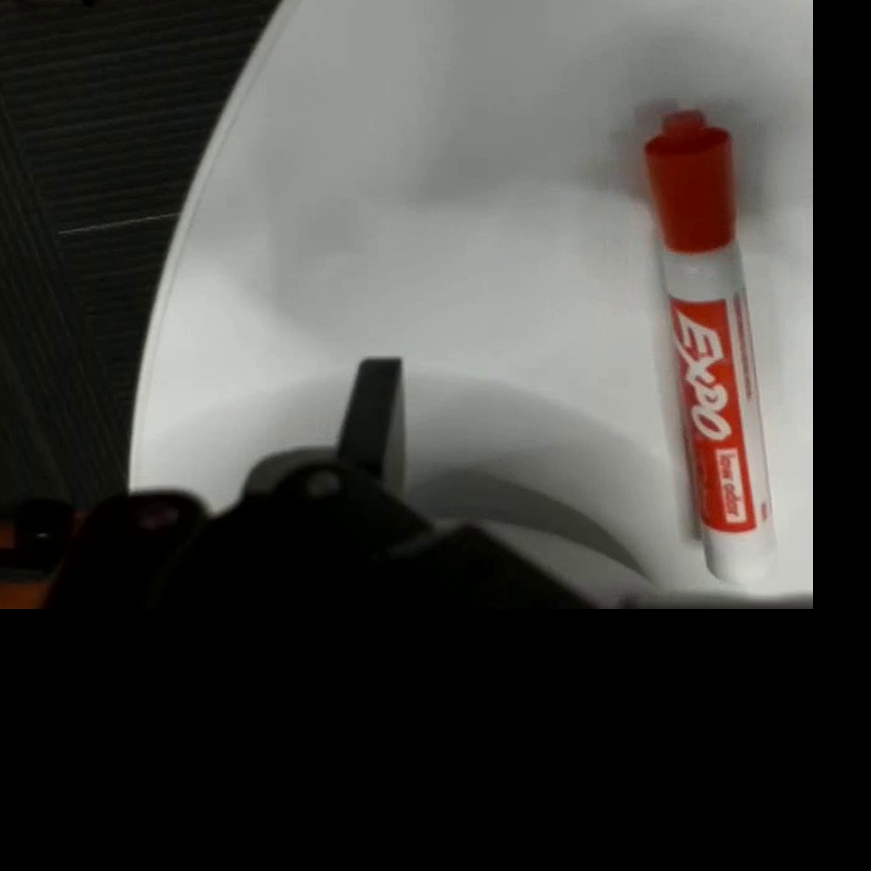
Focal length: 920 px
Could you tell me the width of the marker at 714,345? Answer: 17 millimeters
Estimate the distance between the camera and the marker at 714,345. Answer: 207 millimeters
